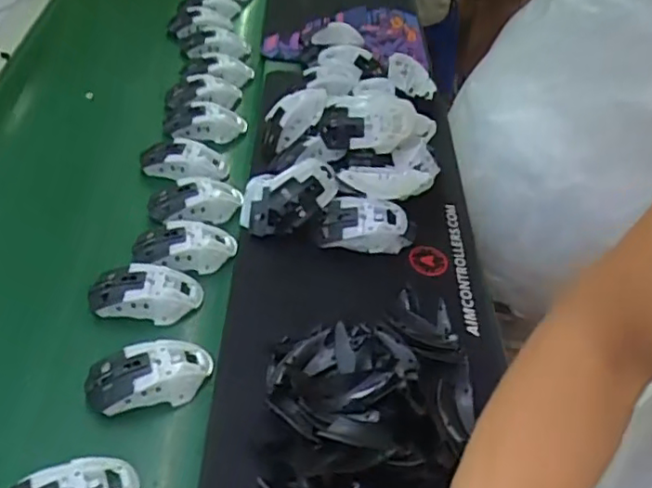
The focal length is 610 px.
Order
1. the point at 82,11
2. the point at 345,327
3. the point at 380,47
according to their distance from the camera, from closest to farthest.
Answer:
the point at 345,327 < the point at 380,47 < the point at 82,11

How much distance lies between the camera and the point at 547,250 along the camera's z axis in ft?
3.003

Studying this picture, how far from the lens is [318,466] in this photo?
51.1 centimetres

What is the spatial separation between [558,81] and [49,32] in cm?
94.2

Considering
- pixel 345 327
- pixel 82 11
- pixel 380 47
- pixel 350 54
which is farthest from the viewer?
pixel 82 11

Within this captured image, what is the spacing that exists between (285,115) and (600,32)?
0.410 meters

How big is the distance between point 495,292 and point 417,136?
0.301 meters

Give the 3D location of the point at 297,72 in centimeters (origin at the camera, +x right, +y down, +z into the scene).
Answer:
(-4.8, -28.8, 103.1)

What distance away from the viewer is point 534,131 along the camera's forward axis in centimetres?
81.6

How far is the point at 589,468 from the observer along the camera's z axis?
0.363m

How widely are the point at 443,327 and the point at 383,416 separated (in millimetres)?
151

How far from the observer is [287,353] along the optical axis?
2.017 ft

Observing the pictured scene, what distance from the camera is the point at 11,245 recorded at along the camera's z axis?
2.525 feet

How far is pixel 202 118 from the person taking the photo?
861 mm

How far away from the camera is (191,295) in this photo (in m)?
0.671

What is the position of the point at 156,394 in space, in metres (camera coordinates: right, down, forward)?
(-0.160, 0.142, 0.579)

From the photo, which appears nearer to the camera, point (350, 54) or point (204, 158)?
point (204, 158)

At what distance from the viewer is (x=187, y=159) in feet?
2.620

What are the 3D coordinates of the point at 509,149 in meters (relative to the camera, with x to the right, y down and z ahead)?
(0.257, -0.132, 0.859)

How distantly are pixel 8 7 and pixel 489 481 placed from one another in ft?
3.603

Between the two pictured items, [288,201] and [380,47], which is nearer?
[288,201]

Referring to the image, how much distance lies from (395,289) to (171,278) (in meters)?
0.255

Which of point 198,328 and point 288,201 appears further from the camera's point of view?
point 288,201
